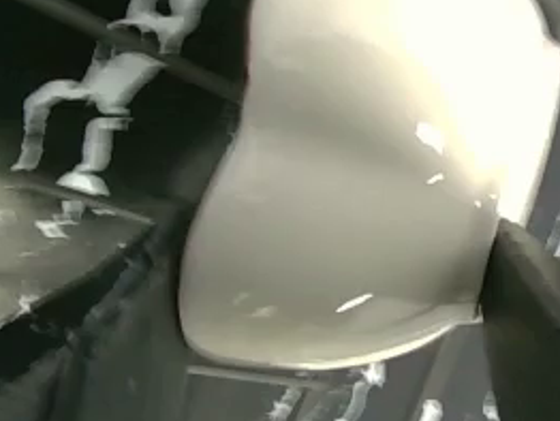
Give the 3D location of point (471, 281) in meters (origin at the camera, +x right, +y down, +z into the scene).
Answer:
(0.031, 0.011, 0.135)

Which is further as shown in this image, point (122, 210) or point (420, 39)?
point (122, 210)

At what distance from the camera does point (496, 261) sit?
13.2cm

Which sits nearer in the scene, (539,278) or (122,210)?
(539,278)

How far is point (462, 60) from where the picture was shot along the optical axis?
0.13 m

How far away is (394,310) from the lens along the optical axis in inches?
5.27

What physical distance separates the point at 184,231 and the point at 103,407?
47 millimetres

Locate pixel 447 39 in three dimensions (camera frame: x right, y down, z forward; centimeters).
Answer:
(2.7, -2.7, 12.9)

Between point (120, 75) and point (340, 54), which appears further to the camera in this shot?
point (120, 75)

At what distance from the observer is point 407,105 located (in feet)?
0.42

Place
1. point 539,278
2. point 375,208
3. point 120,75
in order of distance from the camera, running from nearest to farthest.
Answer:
point 539,278 → point 375,208 → point 120,75

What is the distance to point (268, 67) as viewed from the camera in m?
0.13

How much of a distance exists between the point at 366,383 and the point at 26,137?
155 mm

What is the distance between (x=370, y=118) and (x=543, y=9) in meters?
0.19

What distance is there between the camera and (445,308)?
13.6cm

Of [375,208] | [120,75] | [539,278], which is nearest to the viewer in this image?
[539,278]

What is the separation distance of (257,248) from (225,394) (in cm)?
11.7

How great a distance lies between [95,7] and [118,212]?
0.156 feet

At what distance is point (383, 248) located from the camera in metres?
0.13

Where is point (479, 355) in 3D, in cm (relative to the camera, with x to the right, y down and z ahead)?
(7.9, 5.7, 33.4)

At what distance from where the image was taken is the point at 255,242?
0.13 meters

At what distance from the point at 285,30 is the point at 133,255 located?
4.1cm

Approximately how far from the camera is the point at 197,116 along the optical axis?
0.662ft
